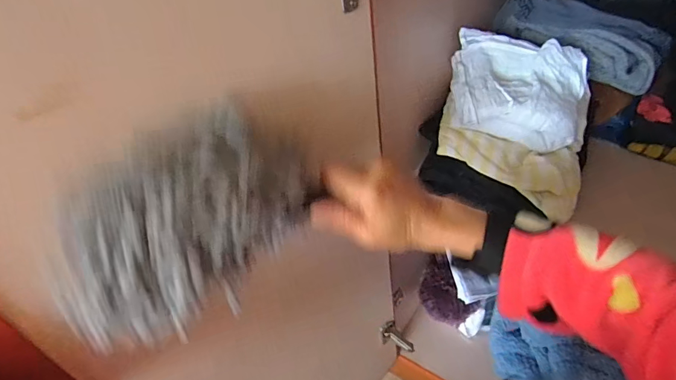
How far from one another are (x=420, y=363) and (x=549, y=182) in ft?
1.953

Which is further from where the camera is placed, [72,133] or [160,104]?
[160,104]

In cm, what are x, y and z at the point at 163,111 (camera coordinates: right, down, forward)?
(-12.9, -5.9, 33.8)

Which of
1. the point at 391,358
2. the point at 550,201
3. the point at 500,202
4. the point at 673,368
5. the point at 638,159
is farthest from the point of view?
the point at 391,358

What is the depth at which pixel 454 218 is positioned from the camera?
15.33 inches

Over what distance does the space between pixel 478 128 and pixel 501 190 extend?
0.320 feet

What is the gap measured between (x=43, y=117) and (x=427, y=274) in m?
0.754

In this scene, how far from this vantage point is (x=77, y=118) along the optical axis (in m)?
0.300

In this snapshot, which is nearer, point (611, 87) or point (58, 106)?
point (58, 106)

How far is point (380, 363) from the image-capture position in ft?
3.060

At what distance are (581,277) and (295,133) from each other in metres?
0.265

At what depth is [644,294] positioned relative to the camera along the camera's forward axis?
1.014ft

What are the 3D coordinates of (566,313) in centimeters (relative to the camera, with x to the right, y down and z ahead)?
(20.4, 11.0, 35.7)

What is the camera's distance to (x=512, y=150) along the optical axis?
56.8 centimetres

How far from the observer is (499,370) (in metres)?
0.840

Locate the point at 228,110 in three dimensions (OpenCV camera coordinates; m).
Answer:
(-0.073, -0.055, 0.304)

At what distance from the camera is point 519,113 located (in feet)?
1.798

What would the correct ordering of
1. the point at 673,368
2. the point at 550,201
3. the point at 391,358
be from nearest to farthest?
the point at 673,368 → the point at 550,201 → the point at 391,358

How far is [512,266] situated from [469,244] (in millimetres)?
42

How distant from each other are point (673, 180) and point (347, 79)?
60.5 cm

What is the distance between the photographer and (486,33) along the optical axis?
1.984 feet

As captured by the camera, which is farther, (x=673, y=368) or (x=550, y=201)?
(x=550, y=201)

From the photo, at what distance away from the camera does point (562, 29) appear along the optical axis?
2.125 feet
